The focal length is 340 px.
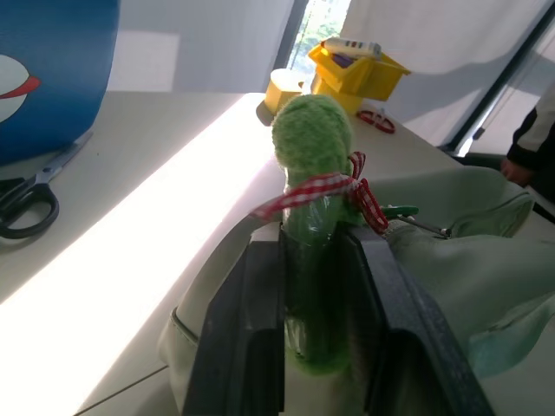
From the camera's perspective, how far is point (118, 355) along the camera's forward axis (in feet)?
0.691

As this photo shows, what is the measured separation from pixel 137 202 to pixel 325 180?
0.888 ft

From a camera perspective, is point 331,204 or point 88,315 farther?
point 88,315

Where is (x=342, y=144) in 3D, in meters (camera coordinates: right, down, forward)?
(0.017, -0.017, 0.091)

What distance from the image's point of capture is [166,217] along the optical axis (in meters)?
0.314

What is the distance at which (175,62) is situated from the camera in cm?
73.4

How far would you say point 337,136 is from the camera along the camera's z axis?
0.296ft

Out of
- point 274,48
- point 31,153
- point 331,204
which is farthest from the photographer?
point 274,48

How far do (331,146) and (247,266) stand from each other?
38 millimetres

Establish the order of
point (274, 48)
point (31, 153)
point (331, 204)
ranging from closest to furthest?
point (331, 204) < point (31, 153) < point (274, 48)

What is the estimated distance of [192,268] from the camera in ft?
0.921

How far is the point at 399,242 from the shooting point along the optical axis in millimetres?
116

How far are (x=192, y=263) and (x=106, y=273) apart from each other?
6.5 cm

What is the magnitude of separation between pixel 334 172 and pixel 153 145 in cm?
35.1

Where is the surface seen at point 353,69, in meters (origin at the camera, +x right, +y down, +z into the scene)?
(0.139, -0.254, 0.623)

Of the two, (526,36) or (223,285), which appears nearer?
(223,285)

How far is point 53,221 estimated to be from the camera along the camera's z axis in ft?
0.864

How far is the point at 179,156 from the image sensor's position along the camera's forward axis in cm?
39.7

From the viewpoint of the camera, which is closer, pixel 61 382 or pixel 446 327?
pixel 446 327

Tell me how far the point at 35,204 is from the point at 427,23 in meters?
1.107

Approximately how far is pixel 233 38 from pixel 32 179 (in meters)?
0.638

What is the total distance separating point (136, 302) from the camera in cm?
24.1

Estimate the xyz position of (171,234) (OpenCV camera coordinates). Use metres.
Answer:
(-0.093, 0.022, 0.301)
